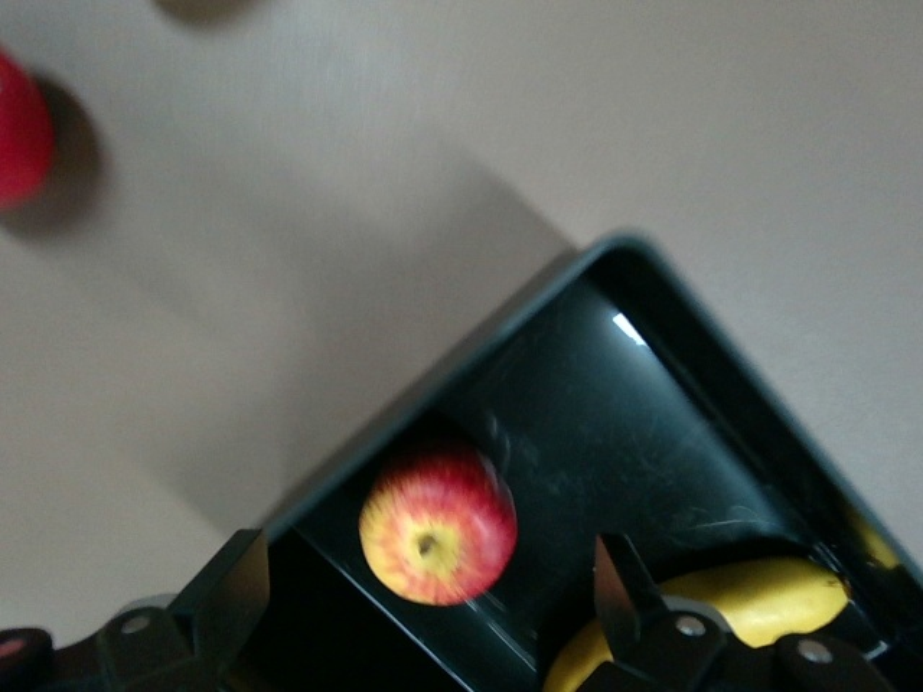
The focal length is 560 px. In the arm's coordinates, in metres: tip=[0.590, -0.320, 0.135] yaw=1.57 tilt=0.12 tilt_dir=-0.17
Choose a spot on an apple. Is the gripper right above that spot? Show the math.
Apple: pixel (437, 519)
Going straight down, the gripper lands at: (447, 448)
Error right in the image ≈ -0.004 m
Error up in the image ≈ -0.025 m
Image right, in the arm's axes = (cos(yaw), sin(yaw)) = (cos(1.57), sin(1.57)) = (0.001, 1.000)
Image up, in the arm's axes = (-sin(yaw), cos(yaw)) = (-1.000, 0.001)
Move = error right × image right + error up × image up = -0.004 × (0.001, 1.000) + (-0.025) × (-1.000, 0.001) = (0.025, -0.004) m
New position = tip + move = (0.590, -0.320) + (0.025, -0.004) = (0.615, -0.324) m
Length of the move = √(0.025² + (-0.004)²) = 0.025 m
Lined up (within 0.02 m)? 0.025 ≥ 0.02, so no
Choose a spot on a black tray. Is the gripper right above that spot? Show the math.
Black tray: pixel (620, 417)
Going straight down, the gripper lands at: (447, 448)
Error right in the image ≈ 0.090 m
Error up in the image ≈ -0.002 m
Image right, in the arm's axes = (cos(yaw), sin(yaw)) = (cos(1.57), sin(1.57)) = (0.001, 1.000)
Image up, in the arm's axes = (-sin(yaw), cos(yaw)) = (-1.000, 0.001)
Move = error right × image right + error up × image up = 0.090 × (0.001, 1.000) + (-0.002) × (-1.000, 0.001) = (0.002, 0.090) m
New position = tip + move = (0.590, -0.320) + (0.002, 0.090) = (0.592, -0.230) m
Length of the move = √(0.002² + 0.090²) = 0.090 m
Lined up (within 0.02 m)? 0.090 ≥ 0.02, so no
